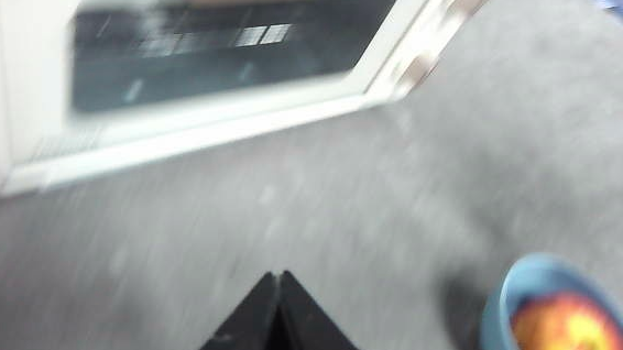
The remaining forward travel before the fingers are even with the apple is 0.175 meters.
The remaining forward travel before the fingers are even with the blue bowl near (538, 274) is 0.236 meters.
To center on the blue bowl, the arm must translate right.
